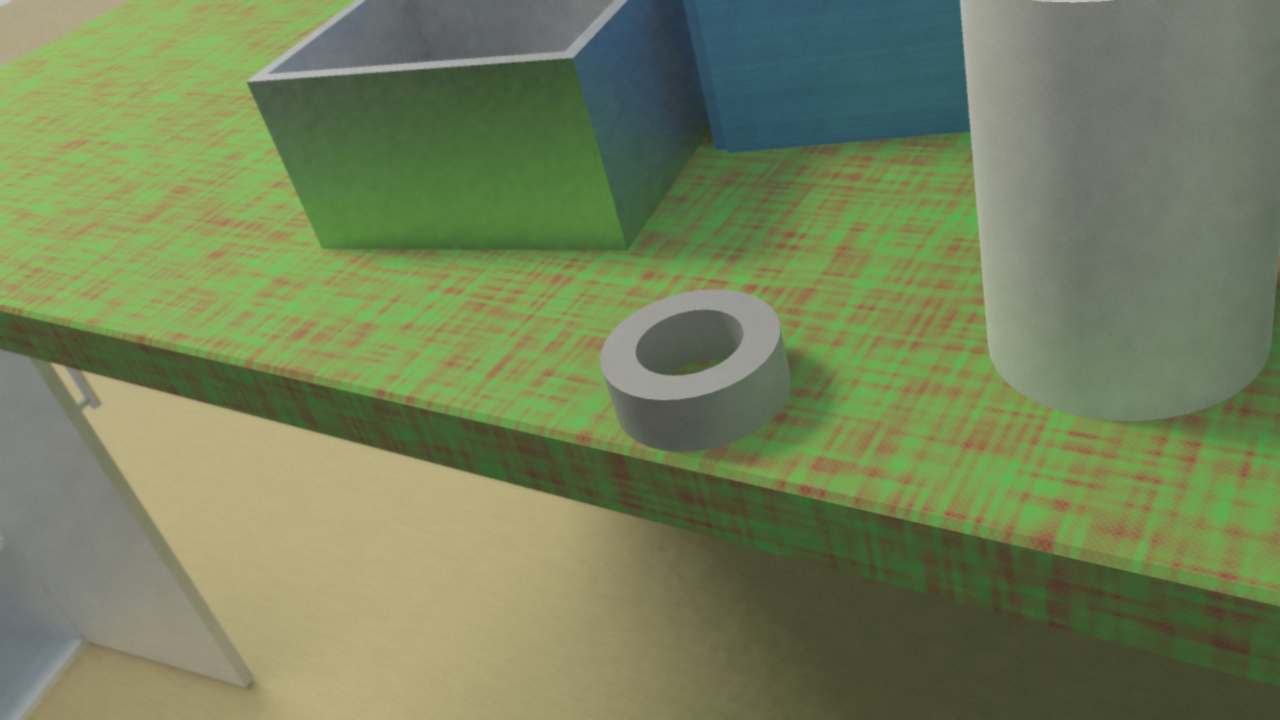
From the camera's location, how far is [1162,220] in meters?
0.27

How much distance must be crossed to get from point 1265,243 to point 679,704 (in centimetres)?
92.8

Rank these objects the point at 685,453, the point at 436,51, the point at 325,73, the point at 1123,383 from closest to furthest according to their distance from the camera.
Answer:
the point at 1123,383
the point at 685,453
the point at 325,73
the point at 436,51

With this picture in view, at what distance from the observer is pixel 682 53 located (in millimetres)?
470

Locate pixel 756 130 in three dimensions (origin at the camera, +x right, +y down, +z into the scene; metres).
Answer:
(0.046, -0.091, 0.468)

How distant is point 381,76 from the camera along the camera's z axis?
0.43 metres

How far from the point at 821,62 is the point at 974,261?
0.11 m

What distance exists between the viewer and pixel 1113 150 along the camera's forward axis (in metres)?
0.26

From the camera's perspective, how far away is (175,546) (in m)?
1.52

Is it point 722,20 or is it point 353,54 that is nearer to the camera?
point 722,20

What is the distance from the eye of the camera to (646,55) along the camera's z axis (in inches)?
17.35

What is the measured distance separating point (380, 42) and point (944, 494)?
335 millimetres

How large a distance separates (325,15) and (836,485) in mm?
590

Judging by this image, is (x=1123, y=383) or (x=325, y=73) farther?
(x=325, y=73)

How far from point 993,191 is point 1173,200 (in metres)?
0.04

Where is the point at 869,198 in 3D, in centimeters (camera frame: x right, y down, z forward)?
(8.2, -5.8, 42.3)

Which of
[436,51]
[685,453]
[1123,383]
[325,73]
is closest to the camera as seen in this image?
[1123,383]

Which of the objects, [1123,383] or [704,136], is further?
[704,136]

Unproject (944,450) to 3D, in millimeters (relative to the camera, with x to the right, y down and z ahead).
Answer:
(80, 24, 310)

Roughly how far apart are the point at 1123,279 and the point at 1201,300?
0.02m

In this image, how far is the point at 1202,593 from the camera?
260 millimetres

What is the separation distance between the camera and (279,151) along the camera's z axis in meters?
0.47

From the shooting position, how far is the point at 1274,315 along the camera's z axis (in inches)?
12.70
